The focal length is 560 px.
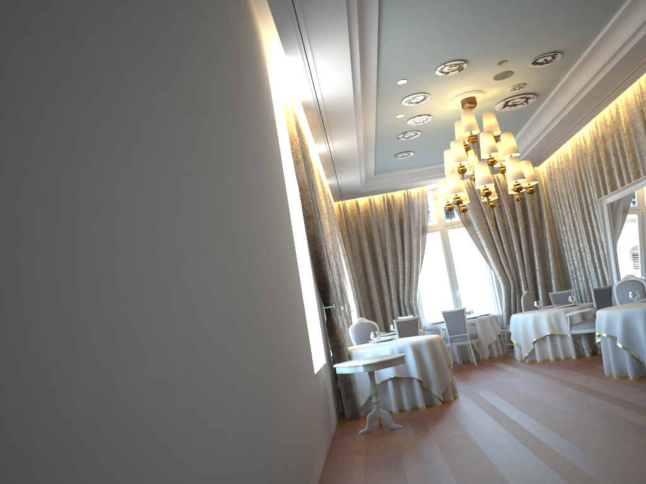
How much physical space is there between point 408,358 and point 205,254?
521 centimetres

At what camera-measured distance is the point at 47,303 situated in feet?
3.73

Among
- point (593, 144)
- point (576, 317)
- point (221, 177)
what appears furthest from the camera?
point (593, 144)

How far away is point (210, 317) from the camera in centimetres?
227

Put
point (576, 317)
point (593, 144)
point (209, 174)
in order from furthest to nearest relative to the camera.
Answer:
1. point (593, 144)
2. point (576, 317)
3. point (209, 174)

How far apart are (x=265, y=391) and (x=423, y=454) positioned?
236 centimetres

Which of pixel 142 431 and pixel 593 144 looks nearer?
pixel 142 431

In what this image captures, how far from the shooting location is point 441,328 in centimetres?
1159

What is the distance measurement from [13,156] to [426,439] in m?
4.99

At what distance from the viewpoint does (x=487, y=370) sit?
9602mm

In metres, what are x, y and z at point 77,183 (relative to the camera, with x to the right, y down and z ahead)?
(-0.59, -0.14, 1.35)

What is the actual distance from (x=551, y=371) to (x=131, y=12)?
8.04 m

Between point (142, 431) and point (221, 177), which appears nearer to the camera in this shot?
point (142, 431)

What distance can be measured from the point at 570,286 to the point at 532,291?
36.2 inches

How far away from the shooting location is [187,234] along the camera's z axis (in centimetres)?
214

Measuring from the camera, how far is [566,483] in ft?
11.8

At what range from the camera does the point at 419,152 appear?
449 inches

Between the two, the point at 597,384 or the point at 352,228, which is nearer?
the point at 597,384

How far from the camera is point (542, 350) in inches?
382

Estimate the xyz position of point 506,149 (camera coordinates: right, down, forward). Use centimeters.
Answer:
(270, -137, 826)

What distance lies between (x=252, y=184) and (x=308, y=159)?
4.11 meters

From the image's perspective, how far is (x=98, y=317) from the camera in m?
1.34

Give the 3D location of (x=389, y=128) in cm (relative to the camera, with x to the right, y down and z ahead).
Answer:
(114, -195, 956)
